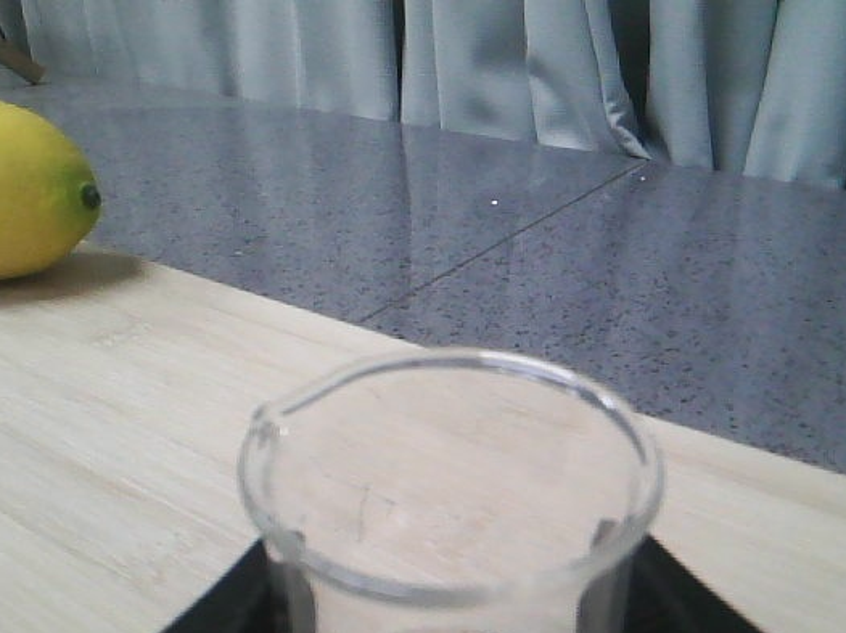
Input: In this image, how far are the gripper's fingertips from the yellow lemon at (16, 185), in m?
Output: approximately 0.216 meters
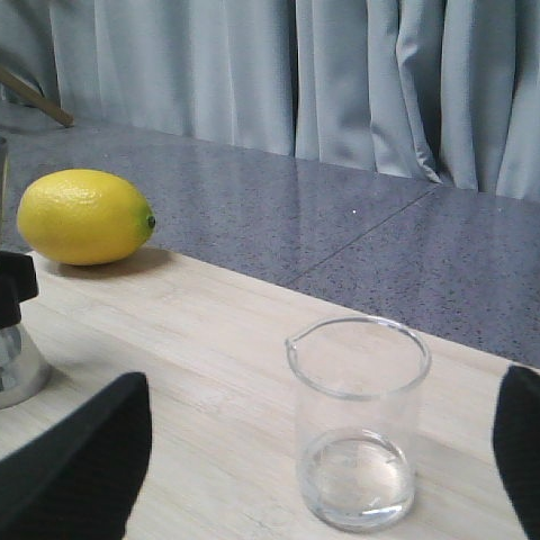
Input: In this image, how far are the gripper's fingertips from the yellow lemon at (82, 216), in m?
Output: approximately 0.277 meters
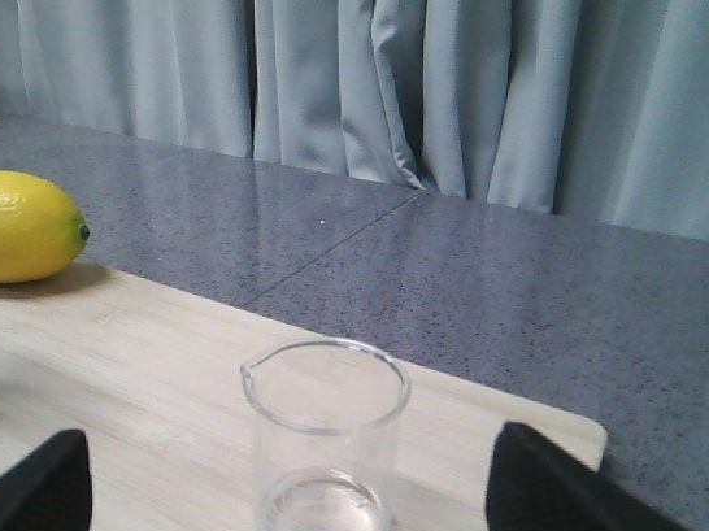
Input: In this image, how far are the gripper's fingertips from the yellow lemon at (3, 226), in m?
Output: approximately 0.277 meters
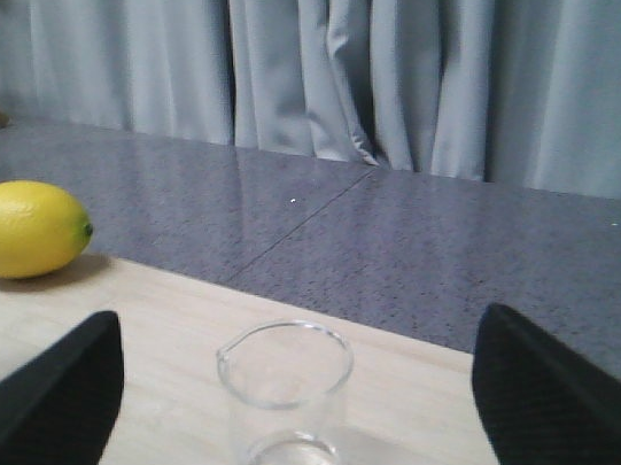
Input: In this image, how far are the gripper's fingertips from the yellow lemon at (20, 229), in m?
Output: approximately 0.295 meters
